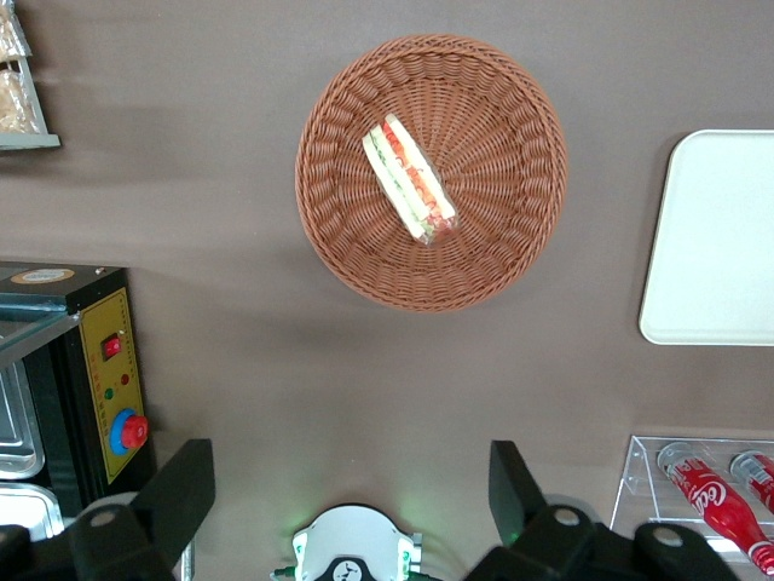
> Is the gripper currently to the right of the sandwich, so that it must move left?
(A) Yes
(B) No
B
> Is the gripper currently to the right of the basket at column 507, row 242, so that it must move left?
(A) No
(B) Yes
A
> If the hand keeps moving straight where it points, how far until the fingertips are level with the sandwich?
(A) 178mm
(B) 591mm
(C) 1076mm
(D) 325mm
D
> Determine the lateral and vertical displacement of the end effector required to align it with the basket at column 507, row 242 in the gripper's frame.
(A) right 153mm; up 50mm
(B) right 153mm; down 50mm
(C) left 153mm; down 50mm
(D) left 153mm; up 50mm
A
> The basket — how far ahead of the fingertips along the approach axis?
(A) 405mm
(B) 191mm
A
